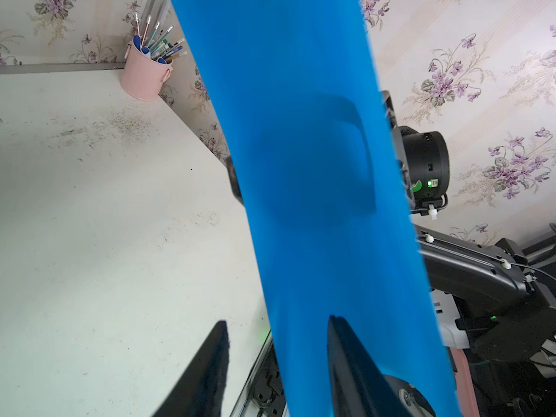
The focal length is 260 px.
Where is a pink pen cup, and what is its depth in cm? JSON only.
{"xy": [146, 74], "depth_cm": 63.9}
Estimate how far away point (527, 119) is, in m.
0.497
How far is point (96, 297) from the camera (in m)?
0.387
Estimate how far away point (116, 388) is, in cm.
34.6
